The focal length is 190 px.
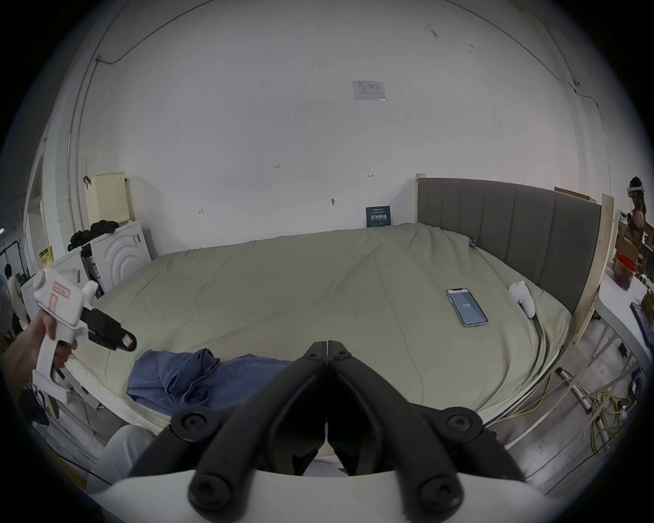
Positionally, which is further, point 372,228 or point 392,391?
point 372,228

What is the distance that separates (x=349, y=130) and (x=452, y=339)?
128.9 cm

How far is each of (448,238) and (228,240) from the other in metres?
1.410

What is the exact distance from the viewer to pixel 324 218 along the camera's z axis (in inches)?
51.68

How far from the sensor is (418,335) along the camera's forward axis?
1.189 ft

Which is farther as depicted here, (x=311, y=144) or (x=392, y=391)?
(x=311, y=144)

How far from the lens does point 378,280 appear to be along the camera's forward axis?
22.83 inches

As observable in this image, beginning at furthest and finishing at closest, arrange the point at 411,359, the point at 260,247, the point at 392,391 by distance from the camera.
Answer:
the point at 260,247 → the point at 411,359 → the point at 392,391

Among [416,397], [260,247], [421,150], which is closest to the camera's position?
[416,397]

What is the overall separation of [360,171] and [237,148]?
0.867m

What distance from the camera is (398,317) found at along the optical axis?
0.422 m

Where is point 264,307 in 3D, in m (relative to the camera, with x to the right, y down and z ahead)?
(-0.174, 0.127, 0.508)

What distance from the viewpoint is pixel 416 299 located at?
473 millimetres

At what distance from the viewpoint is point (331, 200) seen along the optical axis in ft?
4.167

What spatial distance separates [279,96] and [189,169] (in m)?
0.835

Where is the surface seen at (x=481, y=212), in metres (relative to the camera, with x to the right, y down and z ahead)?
(0.623, -0.197, 0.603)

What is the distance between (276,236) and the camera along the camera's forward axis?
4.392ft

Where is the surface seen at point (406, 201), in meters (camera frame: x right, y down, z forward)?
(0.571, -0.439, 1.282)

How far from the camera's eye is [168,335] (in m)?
0.392

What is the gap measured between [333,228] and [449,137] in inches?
46.33

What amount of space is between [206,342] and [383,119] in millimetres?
1512

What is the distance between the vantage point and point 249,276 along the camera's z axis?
0.695 meters

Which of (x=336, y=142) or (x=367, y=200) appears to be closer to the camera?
(x=336, y=142)
